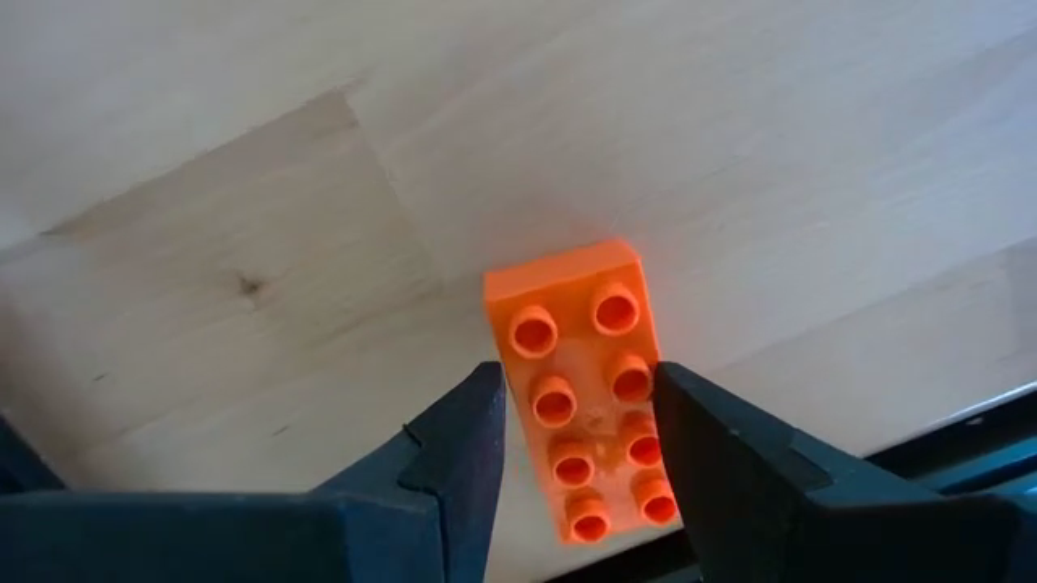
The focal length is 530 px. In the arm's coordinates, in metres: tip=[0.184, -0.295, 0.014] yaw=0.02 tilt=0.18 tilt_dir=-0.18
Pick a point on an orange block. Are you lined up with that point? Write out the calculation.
Orange block: pixel (582, 389)
Going straight down, the gripper lands at: (571, 389)
Gap right in the picture ≈ 0.002 m
Gap up in the picture ≈ 0.000 m
Picture right, in the arm's axes = (cos(yaw), sin(yaw)) = (cos(0.02), sin(0.02)) = (1.000, 0.020)
Picture up, in the arm's axes = (-sin(yaw), cos(yaw)) = (-0.020, 1.000)
Move = gap right × picture right + gap up × picture up = 0.002 × (1.000, 0.020) + 0.000 × (-0.020, 1.000) = (0.002, 0.000) m
Target = tip + move = (0.184, -0.295) + (0.002, 0.000) = (0.186, -0.295) m
Distance to move = √(0.002² + 0.000²) = 0.002 m
Lined up (within 0.02 m)? 0.002 < 0.02, so yes
